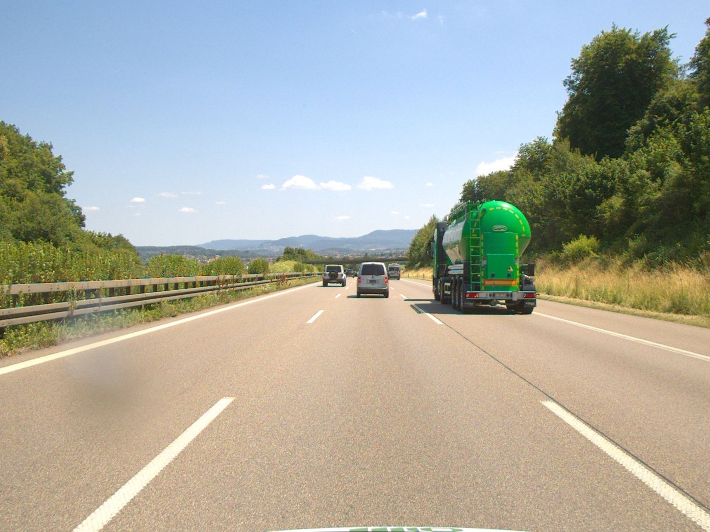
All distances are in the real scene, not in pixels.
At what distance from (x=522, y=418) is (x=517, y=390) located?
1.74 metres

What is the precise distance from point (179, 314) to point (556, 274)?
29845 mm

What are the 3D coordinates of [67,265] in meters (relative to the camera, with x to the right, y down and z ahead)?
(-6.49, -0.01, 16.29)

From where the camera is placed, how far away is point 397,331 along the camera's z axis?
1734 centimetres

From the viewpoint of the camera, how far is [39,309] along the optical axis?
14.3 m

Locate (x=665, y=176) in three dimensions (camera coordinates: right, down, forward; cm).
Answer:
(1867, -513, 4266)

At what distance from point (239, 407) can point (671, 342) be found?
34.7ft

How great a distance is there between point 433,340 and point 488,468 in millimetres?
9722

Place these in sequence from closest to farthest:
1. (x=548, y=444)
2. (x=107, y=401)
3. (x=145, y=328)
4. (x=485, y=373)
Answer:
(x=548, y=444), (x=107, y=401), (x=485, y=373), (x=145, y=328)

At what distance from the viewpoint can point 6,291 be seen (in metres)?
13.3

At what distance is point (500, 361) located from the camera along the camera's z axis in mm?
11757

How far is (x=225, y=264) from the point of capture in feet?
112

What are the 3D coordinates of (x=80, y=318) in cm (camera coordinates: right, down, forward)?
(-645, 117, 1697)

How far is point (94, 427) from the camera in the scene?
681cm

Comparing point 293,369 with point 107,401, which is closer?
point 107,401

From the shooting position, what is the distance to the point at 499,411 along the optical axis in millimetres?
7701

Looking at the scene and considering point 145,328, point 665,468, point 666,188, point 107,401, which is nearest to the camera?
point 665,468

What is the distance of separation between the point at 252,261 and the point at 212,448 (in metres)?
40.7

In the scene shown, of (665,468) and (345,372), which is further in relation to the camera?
(345,372)

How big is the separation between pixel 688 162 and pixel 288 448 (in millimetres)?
40412

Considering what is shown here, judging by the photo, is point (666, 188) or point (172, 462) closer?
point (172, 462)

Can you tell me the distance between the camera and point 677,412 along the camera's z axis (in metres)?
7.61

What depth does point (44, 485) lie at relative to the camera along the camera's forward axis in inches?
198
